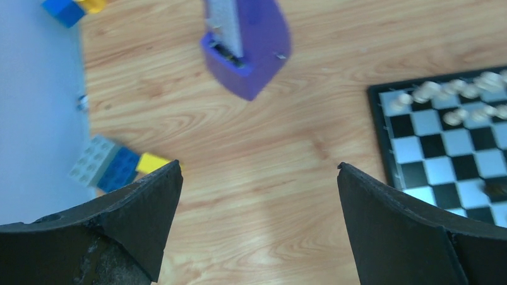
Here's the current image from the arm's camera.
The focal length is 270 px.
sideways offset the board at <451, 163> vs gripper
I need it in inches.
Roughly 9.4 in right.
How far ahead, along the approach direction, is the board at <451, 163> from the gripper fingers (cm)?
Close to 10.8 cm.
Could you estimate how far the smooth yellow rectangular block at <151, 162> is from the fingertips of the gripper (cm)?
Distance is 25.6 cm.
